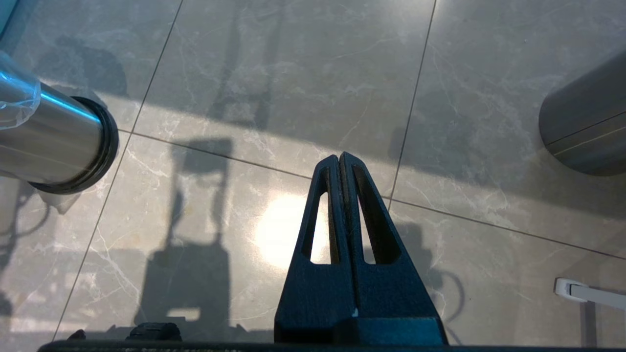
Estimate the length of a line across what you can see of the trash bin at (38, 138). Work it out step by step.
True size ~ 18.2 cm
Endpoints: (17, 178), (63, 93)
Apparent size = sqrt((63 - 17)**2 + (178 - 93)**2) = 97 px
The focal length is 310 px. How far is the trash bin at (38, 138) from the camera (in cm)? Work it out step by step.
Depth = focal length * true size / apparent size = 310 * 18.2 / 97 = 58.2 cm
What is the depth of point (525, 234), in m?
0.624
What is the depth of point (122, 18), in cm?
75.6
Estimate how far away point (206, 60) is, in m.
0.728
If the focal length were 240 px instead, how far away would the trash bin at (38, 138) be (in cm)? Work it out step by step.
Depth = focal length * true size / apparent size = 240 * 18.2 / 97 = 45.0 cm
